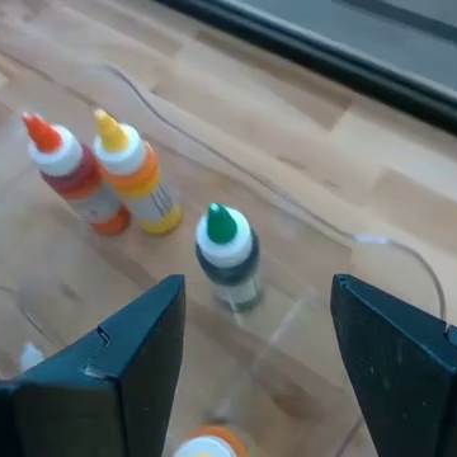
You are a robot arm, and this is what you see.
Prompt: to get to the orange-capped bottle near (x=65, y=159), which way does the gripper go and how far on each axis
Response: 4.2 inches to the left, 0.3 inches up and 5.7 inches forward

